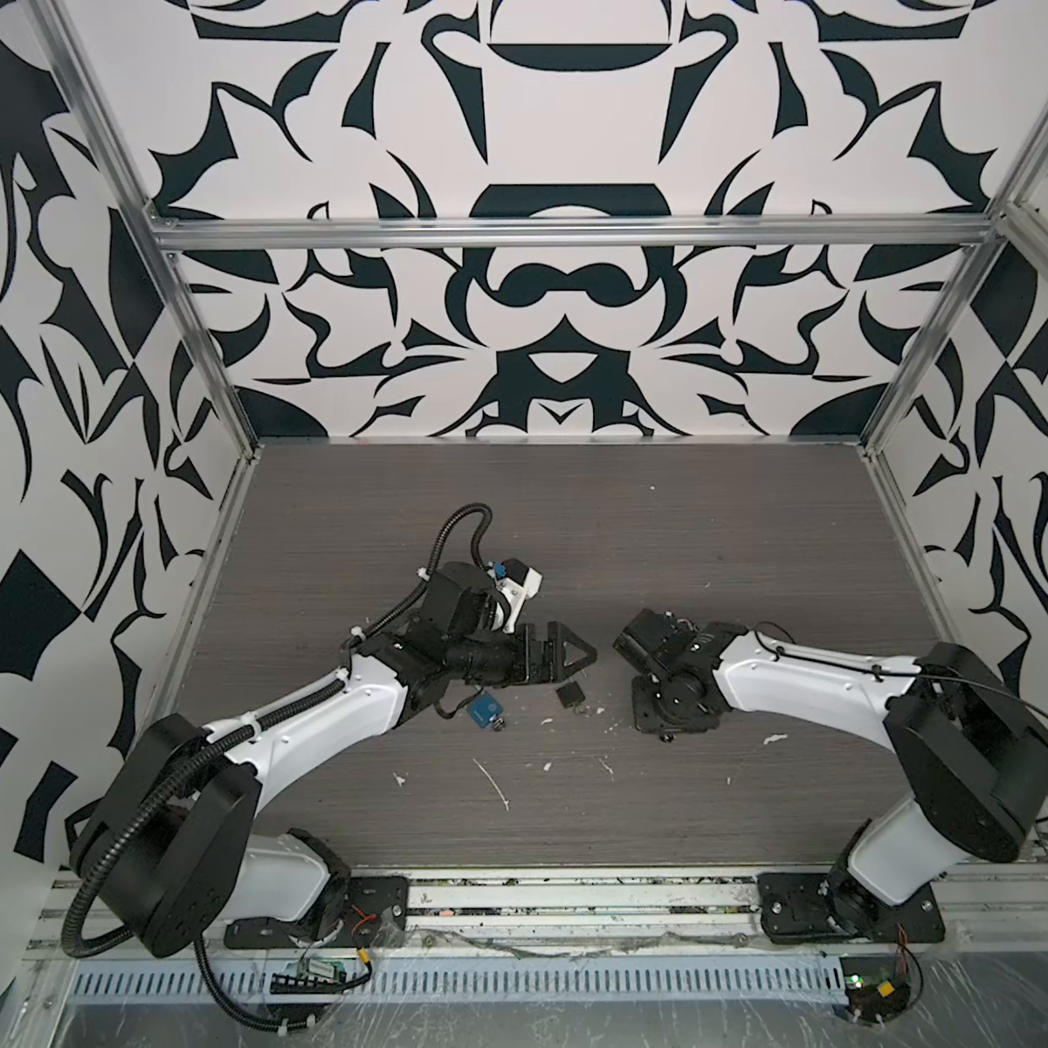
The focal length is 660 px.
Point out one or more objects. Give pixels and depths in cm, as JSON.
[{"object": "aluminium base rail", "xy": [445, 912], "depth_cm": 76.7}, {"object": "white slotted cable duct", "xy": [389, 980], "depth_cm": 71.8}]
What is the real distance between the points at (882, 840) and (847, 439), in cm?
87.2
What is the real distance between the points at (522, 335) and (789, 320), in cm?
44.5
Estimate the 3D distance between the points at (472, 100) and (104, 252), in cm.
53.0
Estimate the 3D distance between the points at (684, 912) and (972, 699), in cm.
44.0
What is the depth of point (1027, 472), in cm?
90.0
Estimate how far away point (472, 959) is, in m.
0.728
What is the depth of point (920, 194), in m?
0.932
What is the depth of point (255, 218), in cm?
95.7
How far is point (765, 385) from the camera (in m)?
1.206
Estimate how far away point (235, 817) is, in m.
0.429
